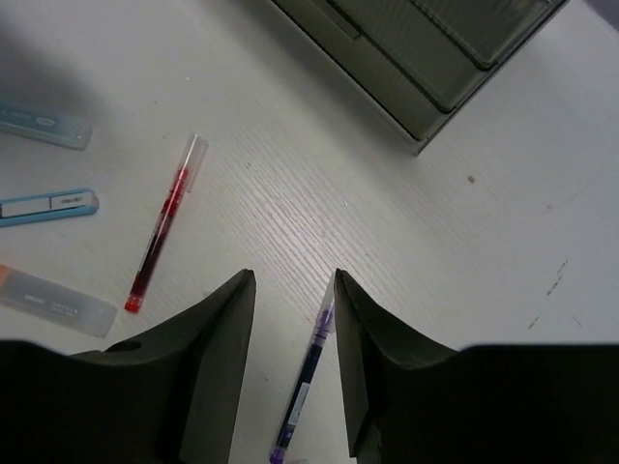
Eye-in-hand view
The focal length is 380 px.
> What's the fingertip-to-target distance if the target is the purple pen seen at column 309, row 371?
14.8 centimetres
